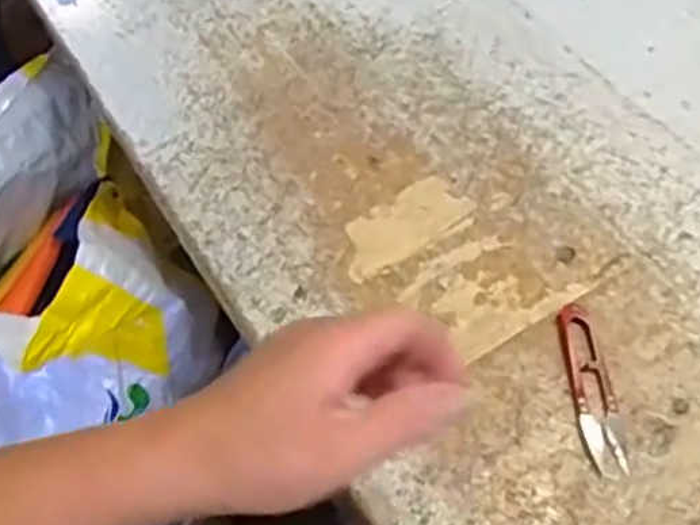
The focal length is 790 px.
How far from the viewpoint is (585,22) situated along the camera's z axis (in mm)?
727

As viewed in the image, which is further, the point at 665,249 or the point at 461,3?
the point at 461,3

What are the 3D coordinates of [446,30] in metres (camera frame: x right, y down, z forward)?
(0.085, -0.208, 0.724)

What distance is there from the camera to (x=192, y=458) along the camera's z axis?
269 millimetres

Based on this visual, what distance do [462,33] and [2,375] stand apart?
53.7cm

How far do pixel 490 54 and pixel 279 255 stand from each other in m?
0.274

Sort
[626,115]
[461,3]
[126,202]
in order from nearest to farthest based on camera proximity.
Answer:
[626,115], [461,3], [126,202]

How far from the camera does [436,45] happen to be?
2.341 feet

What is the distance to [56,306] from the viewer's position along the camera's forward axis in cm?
61.7

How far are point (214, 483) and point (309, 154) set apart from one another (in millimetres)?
410

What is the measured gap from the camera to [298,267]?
1.922ft

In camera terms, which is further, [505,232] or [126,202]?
[126,202]

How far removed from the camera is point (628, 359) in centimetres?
54.8

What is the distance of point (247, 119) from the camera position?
0.664 meters

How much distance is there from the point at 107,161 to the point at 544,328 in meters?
0.538

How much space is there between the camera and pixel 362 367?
0.302 meters

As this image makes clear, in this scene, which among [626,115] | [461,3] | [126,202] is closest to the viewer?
[626,115]

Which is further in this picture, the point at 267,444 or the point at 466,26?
the point at 466,26

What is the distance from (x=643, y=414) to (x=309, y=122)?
1.115ft

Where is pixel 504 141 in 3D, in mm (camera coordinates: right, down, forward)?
(124, -98, 652)

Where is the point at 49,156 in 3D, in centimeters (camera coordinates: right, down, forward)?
(-32.3, -11.4, 83.5)

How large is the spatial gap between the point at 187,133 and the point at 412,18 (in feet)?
0.776

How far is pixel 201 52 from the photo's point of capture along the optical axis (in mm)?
707
